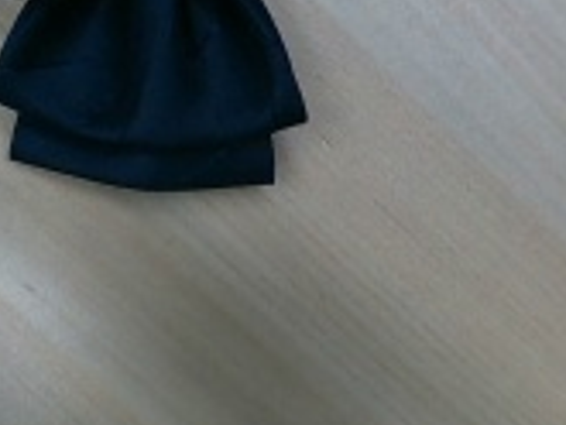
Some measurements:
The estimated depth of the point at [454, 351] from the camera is 15.6 centimetres.
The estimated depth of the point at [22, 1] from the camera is 13.3 centimetres.
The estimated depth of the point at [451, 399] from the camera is 15.7 centimetres.
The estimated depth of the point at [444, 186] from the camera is 15.2 centimetres.
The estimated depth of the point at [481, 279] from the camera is 15.6 centimetres.
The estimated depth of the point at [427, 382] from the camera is 15.6 centimetres.
